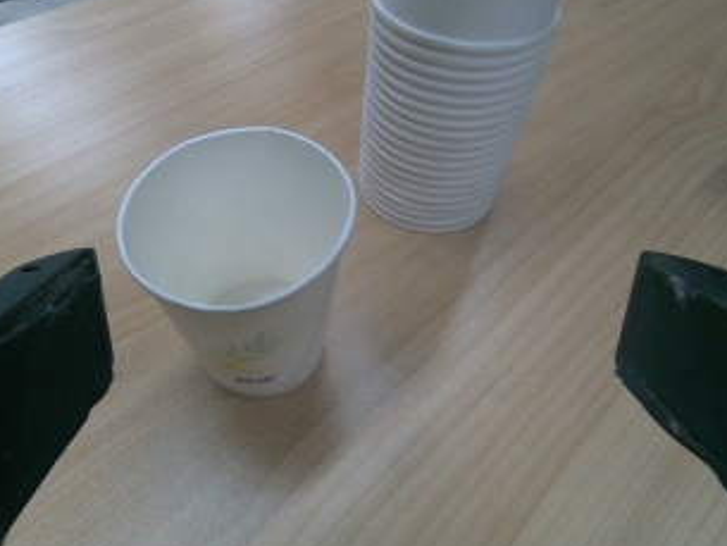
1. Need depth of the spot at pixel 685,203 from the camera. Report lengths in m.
0.286 m
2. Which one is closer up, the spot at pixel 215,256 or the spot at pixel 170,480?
the spot at pixel 170,480
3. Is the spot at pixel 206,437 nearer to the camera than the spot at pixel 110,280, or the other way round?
the spot at pixel 206,437
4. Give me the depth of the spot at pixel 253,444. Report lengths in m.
0.189 m
